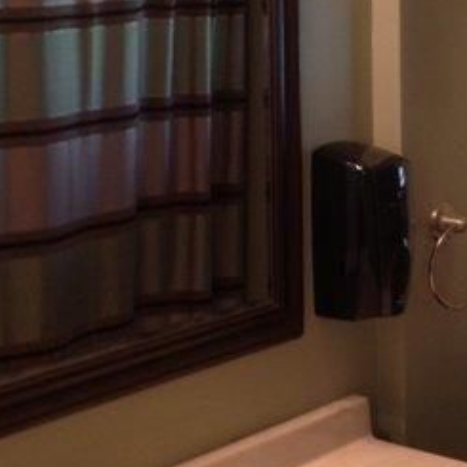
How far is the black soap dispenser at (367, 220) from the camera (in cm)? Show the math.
Opposite edges: (354, 140), (359, 322)
Actual span ≈ 25.5 cm
Apparent span = √((359 − 354)² + (322 − 140)²) = 182 px
Focal length ≈ 1430 px
Depth = focal length × actual span ÷ apparent span = 1430 × 25.5 ÷ 182 = 200.4 cm
